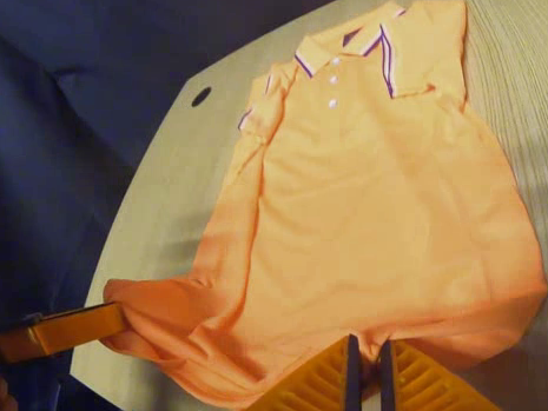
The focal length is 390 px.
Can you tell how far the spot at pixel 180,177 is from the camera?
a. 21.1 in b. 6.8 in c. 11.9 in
a
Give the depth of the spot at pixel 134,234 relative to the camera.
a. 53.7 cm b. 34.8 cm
a
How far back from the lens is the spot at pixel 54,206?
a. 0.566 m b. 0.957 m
b
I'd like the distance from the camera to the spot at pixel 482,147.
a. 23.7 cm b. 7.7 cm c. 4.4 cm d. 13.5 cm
a
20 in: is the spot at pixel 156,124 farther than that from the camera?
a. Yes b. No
a
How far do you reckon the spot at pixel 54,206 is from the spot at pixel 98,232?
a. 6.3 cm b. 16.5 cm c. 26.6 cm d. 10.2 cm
b
